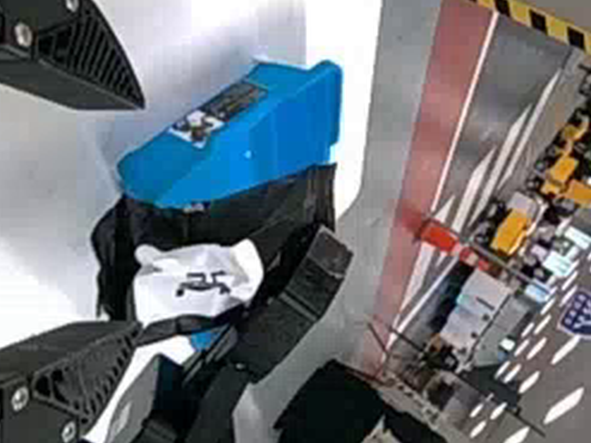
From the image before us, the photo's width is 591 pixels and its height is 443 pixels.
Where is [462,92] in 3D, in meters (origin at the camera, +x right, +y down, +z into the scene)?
(1.238, -0.955, 3.752)

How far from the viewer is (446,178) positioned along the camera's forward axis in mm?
4752

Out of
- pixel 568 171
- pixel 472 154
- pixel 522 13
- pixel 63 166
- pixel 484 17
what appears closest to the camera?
pixel 63 166

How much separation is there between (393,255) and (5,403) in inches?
187.54

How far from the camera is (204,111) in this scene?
1.477 feet

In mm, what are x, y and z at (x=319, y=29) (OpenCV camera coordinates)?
(26, -204, 548)

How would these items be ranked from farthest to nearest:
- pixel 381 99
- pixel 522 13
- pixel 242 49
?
1. pixel 381 99
2. pixel 522 13
3. pixel 242 49

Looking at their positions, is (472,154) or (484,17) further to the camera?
(472,154)

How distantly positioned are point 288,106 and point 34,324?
0.312m

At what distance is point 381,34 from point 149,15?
2183 mm

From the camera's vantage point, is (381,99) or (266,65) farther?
(381,99)

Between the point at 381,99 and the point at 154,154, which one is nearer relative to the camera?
the point at 154,154

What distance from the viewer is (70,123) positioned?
37.7 cm

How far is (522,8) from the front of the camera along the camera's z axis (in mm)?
2346

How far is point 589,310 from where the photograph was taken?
13.967ft

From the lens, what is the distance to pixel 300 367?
172.98 inches

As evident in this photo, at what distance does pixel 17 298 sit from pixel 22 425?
13.02 inches

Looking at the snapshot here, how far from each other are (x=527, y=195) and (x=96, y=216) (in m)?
9.204

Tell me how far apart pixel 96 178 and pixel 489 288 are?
7.750 m

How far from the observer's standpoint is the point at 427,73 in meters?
3.047

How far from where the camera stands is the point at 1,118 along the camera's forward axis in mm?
334

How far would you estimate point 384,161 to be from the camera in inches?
131.05

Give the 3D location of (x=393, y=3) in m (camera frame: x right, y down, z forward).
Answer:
(0.445, -0.985, 2.303)
